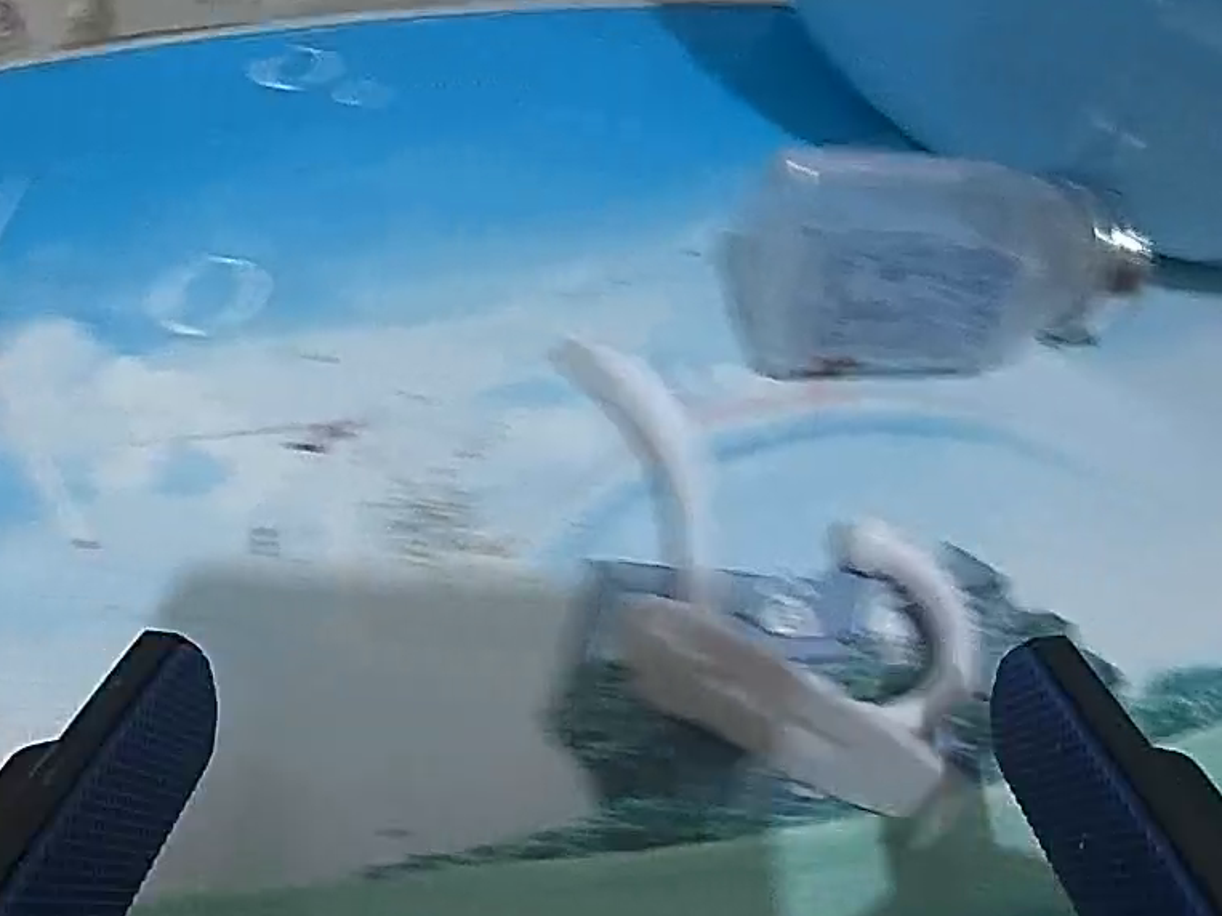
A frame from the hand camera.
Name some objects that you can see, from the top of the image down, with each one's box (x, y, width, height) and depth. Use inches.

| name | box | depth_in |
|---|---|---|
| clear plastic bottle | [724, 149, 429, 229] | 6.5 |
| white plastic hook | [553, 339, 426, 476] | 5.0 |

